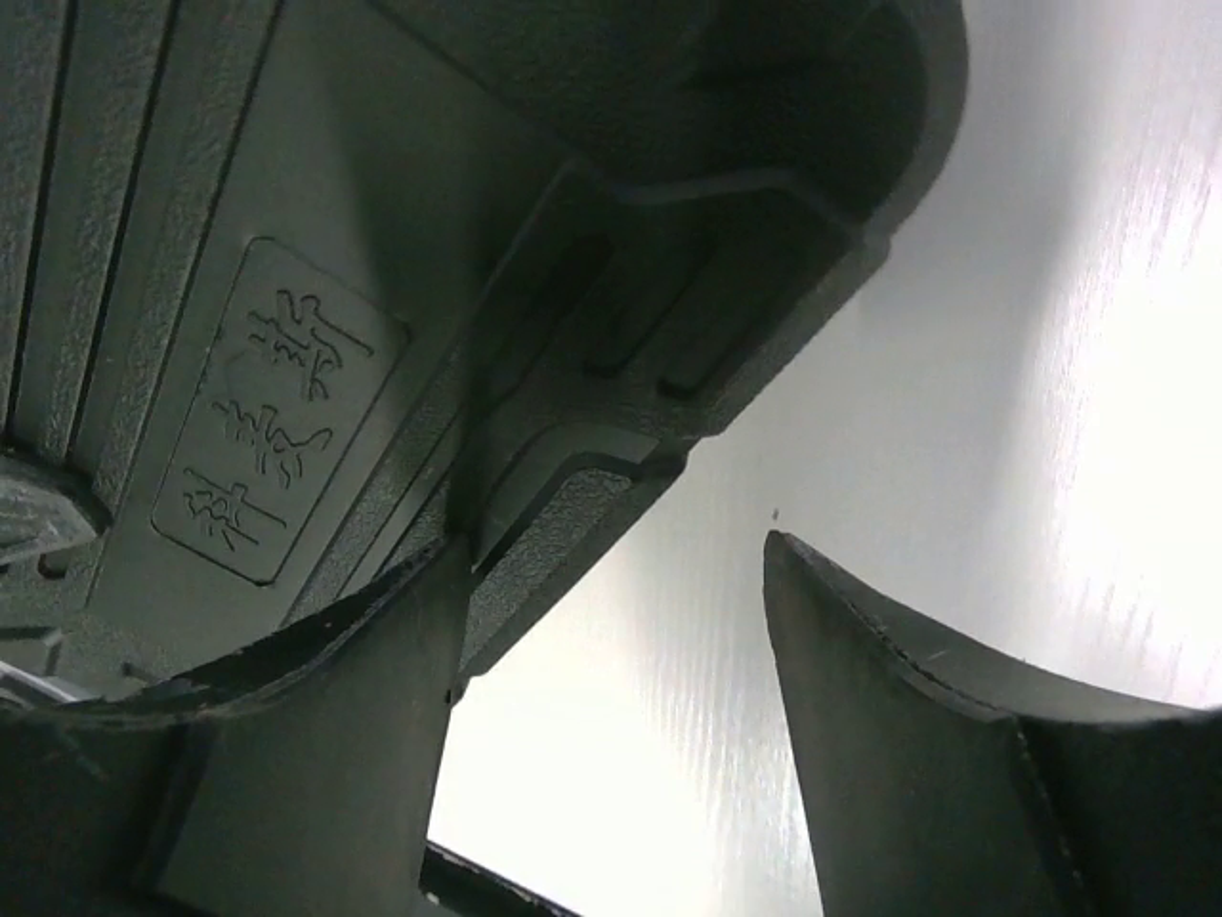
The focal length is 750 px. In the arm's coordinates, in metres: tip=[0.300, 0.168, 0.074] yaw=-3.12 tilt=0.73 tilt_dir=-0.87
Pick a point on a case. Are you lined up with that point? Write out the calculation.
Case: at (287, 287)
Going straight down, the gripper lands at: (613, 548)
Offset right in the image ≈ -0.044 m
Offset up in the image ≈ 0.052 m
Image right, in the arm's axes = (cos(yaw), sin(yaw)) = (cos(-3.12), sin(-3.12)) = (-1.000, -0.022)
Image up, in the arm's axes = (-sin(yaw), cos(yaw)) = (0.022, -1.000)
Move = offset right × image right + offset up × image up = -0.044 × (-1.000, -0.022) + 0.052 × (0.022, -1.000) = (0.045, -0.051) m
Target = tip + move = (0.300, 0.168) + (0.045, -0.051) = (0.345, 0.117) m
Length of the move = √(0.045² + (-0.051)²) = 0.068 m
Lined up (within 0.02 m)? 0.068 ≥ 0.02, so no
